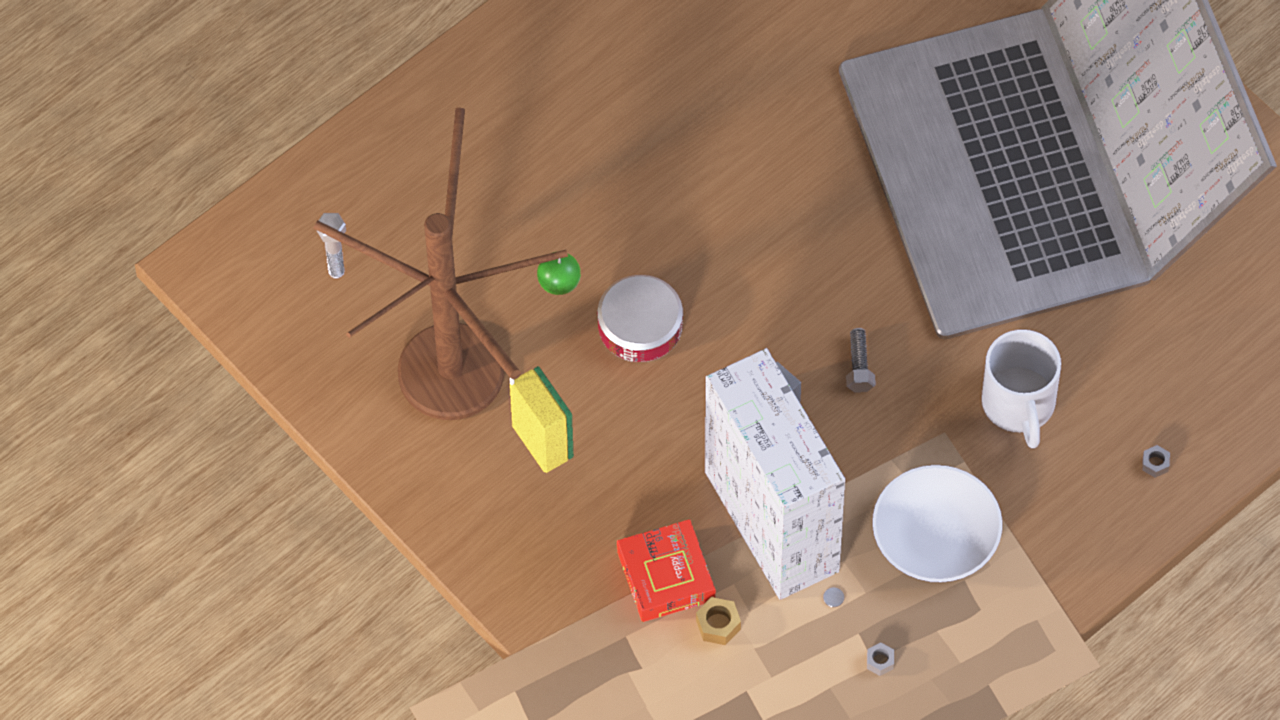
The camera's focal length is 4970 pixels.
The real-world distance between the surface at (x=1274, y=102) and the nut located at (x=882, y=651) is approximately 1.4 m.
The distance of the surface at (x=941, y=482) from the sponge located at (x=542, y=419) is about 0.4 m.
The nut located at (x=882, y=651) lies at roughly 4.8 m from the camera.
